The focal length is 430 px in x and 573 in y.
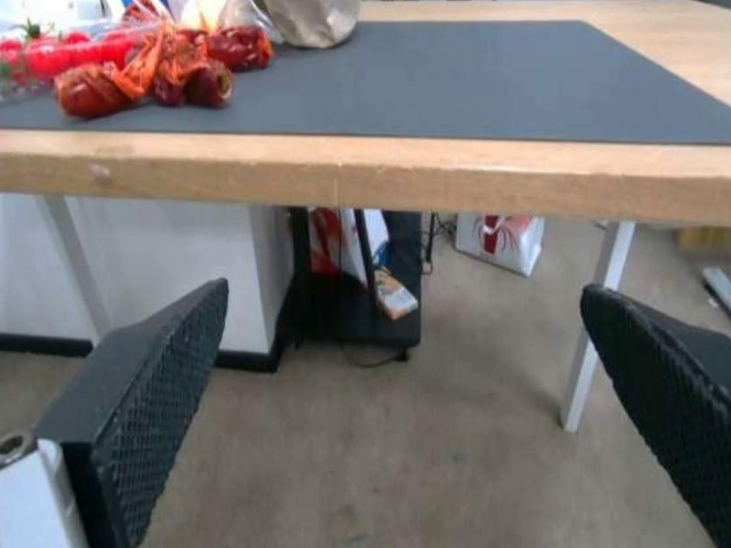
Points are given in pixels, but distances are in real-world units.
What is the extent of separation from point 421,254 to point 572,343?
1.672 feet

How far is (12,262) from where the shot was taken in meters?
1.152

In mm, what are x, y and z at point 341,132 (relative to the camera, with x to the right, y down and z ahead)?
(-15, -65, 264)

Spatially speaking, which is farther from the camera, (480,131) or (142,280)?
(142,280)

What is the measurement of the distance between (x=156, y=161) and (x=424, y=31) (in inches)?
14.56

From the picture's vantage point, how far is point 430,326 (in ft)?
4.375

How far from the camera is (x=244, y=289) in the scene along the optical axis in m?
1.102

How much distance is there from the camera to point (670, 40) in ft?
1.540

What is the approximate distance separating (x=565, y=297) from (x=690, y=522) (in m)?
0.644

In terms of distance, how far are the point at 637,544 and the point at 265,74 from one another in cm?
94.5

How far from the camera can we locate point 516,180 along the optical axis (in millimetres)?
226

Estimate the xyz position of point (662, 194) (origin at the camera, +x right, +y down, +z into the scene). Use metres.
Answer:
(0.153, -0.031, 0.219)

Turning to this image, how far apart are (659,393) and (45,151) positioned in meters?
0.325

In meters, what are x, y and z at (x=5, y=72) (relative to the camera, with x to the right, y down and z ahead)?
(-0.284, -0.120, 0.334)

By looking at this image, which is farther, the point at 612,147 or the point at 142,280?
the point at 142,280

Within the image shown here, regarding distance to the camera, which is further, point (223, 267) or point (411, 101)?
point (223, 267)

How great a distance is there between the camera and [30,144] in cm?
27.6

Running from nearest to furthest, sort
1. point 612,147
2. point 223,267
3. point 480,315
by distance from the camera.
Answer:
1. point 612,147
2. point 223,267
3. point 480,315

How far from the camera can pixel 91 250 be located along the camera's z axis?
3.623 ft

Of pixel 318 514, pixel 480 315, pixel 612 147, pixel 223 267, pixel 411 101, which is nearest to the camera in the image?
pixel 612 147

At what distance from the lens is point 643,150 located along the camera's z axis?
0.786 ft

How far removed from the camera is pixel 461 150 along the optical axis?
0.797 ft

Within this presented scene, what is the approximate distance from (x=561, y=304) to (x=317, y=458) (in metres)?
0.889
